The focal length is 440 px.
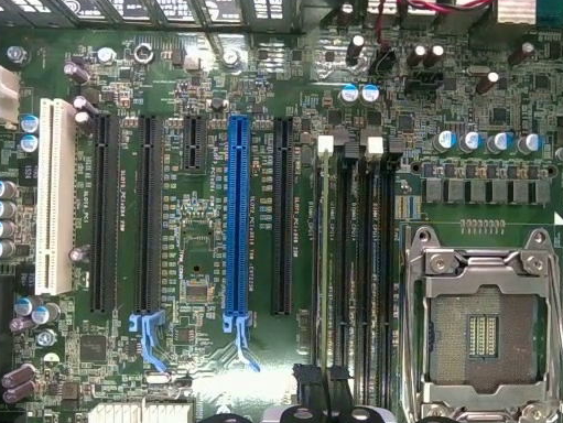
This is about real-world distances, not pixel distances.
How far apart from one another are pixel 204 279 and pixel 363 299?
0.075 meters

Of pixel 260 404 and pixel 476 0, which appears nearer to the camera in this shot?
pixel 476 0

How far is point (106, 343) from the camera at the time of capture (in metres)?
0.203

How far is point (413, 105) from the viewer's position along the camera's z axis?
0.205m

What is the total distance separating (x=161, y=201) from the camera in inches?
8.05

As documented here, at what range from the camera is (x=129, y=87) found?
0.208 metres

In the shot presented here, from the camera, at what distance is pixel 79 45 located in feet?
0.684

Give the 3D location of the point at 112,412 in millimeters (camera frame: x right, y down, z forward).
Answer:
(-76, 90, 195)

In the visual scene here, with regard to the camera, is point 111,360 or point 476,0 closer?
point 476,0

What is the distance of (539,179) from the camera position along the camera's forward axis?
203 millimetres

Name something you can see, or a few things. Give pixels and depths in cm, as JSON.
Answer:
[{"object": "ram", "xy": [324, 258], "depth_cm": 19.8}]

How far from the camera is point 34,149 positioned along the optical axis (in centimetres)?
20.0

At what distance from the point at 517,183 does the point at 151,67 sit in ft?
0.595

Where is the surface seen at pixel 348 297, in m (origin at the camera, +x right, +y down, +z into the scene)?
(0.031, 0.040, 0.201)

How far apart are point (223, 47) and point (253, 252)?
0.098 m

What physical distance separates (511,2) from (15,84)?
8.75 inches

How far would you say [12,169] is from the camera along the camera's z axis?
0.205 meters
